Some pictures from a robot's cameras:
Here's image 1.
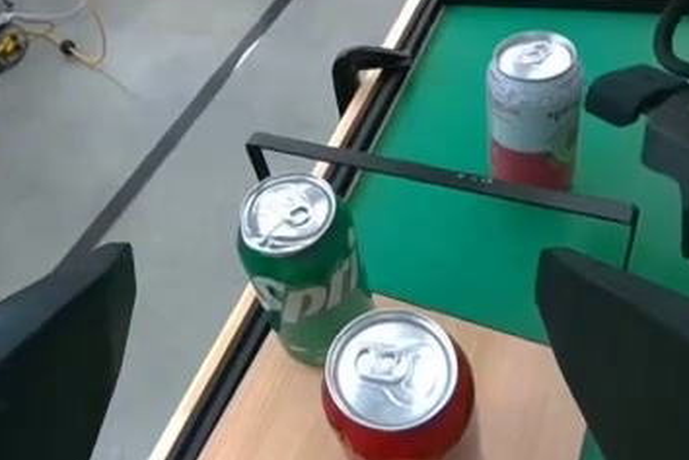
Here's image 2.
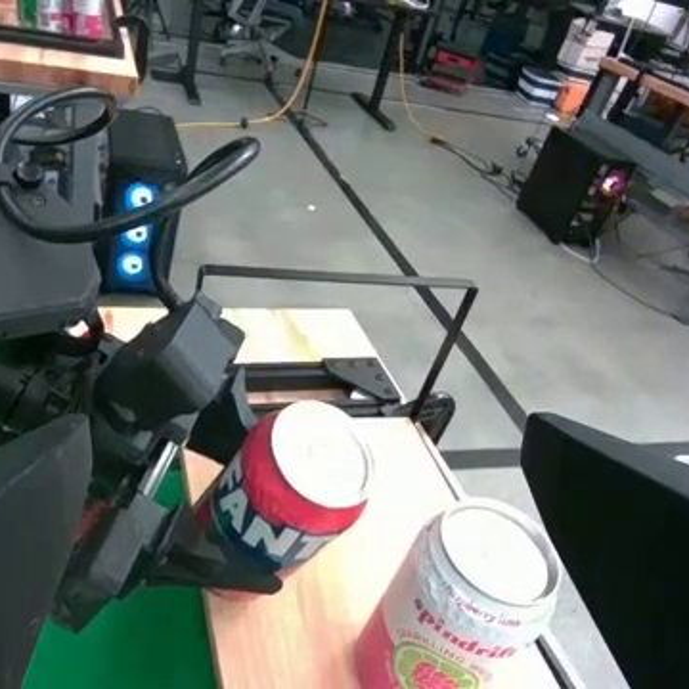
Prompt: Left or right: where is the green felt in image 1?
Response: right

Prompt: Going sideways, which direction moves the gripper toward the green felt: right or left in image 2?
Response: left

